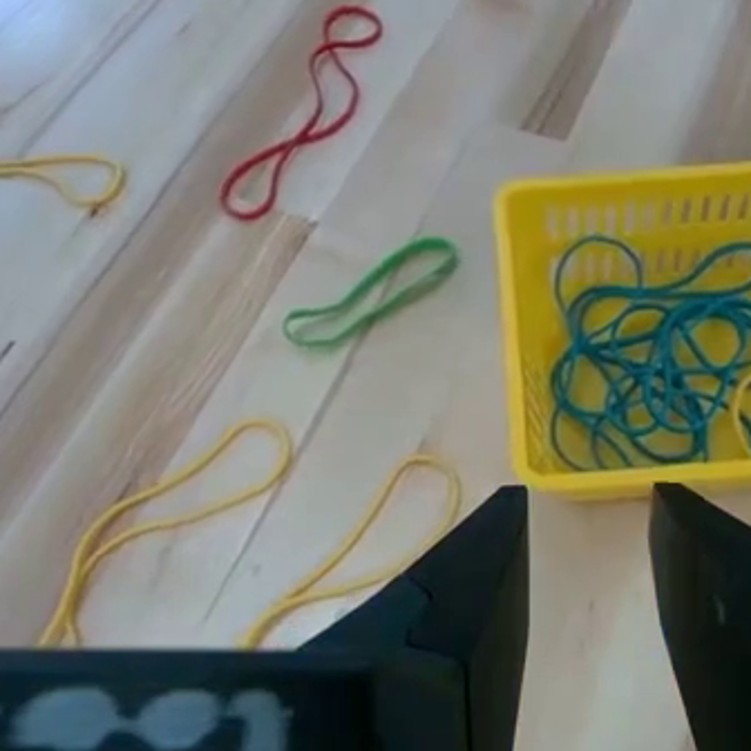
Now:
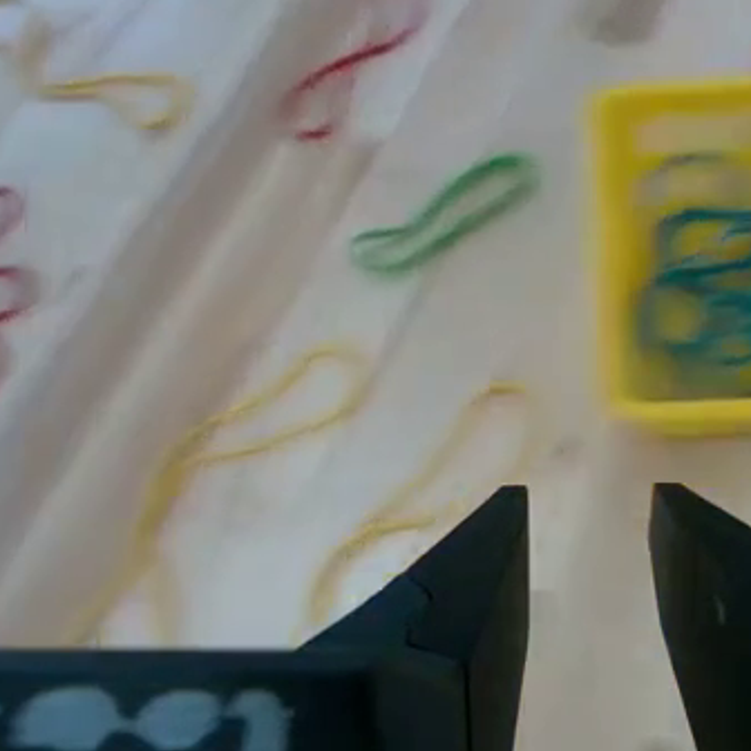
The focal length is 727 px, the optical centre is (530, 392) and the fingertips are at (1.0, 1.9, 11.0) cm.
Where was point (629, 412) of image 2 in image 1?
[539, 482]
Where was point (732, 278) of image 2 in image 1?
[636, 350]
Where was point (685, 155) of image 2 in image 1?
[591, 237]
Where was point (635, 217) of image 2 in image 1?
[548, 296]
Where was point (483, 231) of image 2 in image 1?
[407, 311]
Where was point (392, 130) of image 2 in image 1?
[324, 213]
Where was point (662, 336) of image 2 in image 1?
[576, 405]
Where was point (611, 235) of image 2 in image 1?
[524, 313]
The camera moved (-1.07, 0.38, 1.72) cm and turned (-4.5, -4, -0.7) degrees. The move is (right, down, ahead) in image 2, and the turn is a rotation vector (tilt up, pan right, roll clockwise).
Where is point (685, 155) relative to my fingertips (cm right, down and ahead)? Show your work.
In image 1: (591, 237)
Lens distortion: small
Without the rotation = (591, 237) rotated by (4.5, 4, 0.7) degrees = (647, 176)
Shift in x = 647 − 685 = -38 px
Pixels from centre = 647 − 530 = 117 px
Depth = (focal length × move right − pixels from centre × move ahead) ÷ shift = (727 × (-1.07) − 117 × 1.72) ÷ (-38) = (-777.89 − 201.24) ÷ (-38) = -979.13 ÷ (-38) = 25.8 cm
Right of the camera = (x − centre x) × depth ÷ focal length = (685 − 530) × 25.8 ÷ 727 = 5.5 cm
Down from the camera = (y − centre y) × depth ÷ focal length = (155 − 392) × 25.8 ÷ 727 = -8.4 cm
Offset = (right, down, depth) − fingertips = (5.5, -8.4, 25.8) − (1.0, 1.9, 11.0) = (4.5, -10.3, 14.8) cm
Would the fingertips close on that exact spot? no
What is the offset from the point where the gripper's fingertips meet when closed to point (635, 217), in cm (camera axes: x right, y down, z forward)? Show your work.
In image 1: (548, 296)
Lens distortion: small
Without the rotation = (548, 296) rotated by (4.5, 4, 0.7) degrees = (601, 237)
Shift in x = 601 − 635 = -34 px
Pixels from centre = 601 − 530 = 71 px
Depth = (focal length × move right − pixels from centre × move ahead) ÷ shift = (727 × (-1.07) − 71 × 1.72) ÷ (-34) = (-777.89 − 122.12) ÷ (-34) = -900.01 ÷ (-34) = 26.5 cm
Right of the camera = (x − centre x) × depth ÷ focal length = (635 − 530) × 26.5 ÷ 727 = 3.8 cm
Down from the camera = (y − centre y) × depth ÷ focal length = (217 − 392) × 26.5 ÷ 727 = -6.4 cm
Offset = (right, down, depth) − fingertips = (3.8, -6.4, 26.5) − (1.0, 1.9, 11.0) = (2.8, -8.3, 15.5) cm
Would the fingertips close on that exact spot? no
